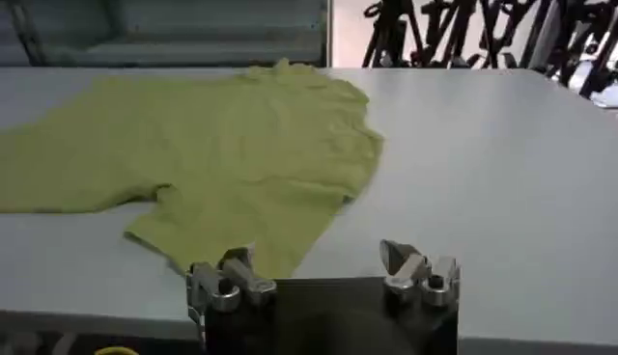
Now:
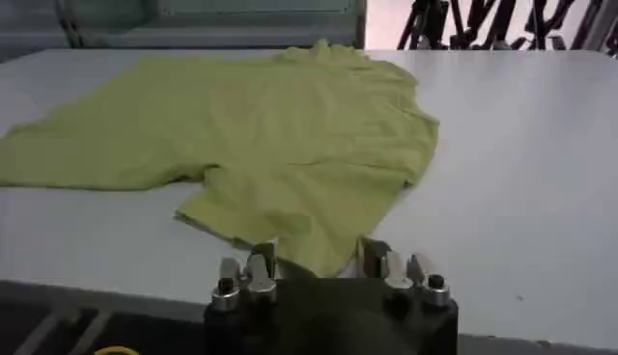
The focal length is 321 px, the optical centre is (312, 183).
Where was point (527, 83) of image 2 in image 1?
[469, 100]
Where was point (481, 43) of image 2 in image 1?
[439, 59]
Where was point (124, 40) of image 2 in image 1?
[88, 56]
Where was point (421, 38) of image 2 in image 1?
[384, 53]
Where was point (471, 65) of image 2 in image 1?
[425, 83]
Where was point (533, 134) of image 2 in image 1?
[468, 149]
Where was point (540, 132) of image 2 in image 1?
[474, 147]
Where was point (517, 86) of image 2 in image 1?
[459, 103]
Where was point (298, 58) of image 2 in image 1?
[259, 77]
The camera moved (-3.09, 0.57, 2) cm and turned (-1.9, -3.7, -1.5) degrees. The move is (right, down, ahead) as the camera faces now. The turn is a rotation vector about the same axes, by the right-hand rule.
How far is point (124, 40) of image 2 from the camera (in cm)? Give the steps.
Match in image 1: (88, 56)
Lens distortion: small
Corrected for the turn = (88, 56) rotated by (1.9, 3.7, 1.5) degrees = (118, 44)
Shift in x = 118 - 124 = -6 px, too small to triangulate
Depth ≈ 115.0 cm
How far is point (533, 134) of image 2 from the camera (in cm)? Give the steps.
Match in image 1: (468, 149)
Lens distortion: small
Corrected for the turn = (468, 149) rotated by (1.9, 3.7, 1.5) degrees = (496, 141)
Shift in x = 496 - 533 = -37 px
Pixels from centre = 496 - 312 = 184 px
Depth = (focal length × move right - pixels from centre × move ahead) / shift = (321 × (-3.09) - 184 × 2) / (-37) = (-991.89 - 368) / (-37) = -1359.89 / (-37) = 36.8 cm
